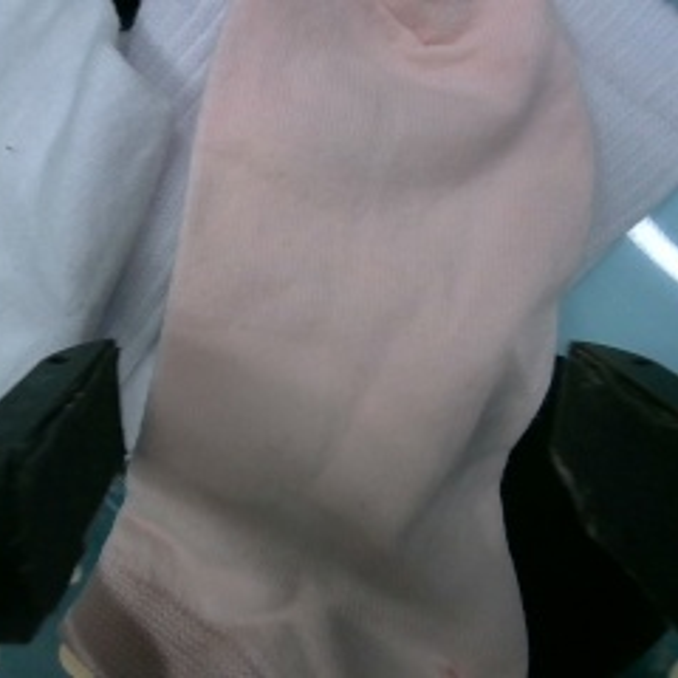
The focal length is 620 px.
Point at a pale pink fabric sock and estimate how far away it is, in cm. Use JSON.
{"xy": [309, 557], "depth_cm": 11.3}
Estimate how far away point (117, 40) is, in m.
0.104
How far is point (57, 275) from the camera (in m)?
0.111
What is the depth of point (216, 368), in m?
0.108
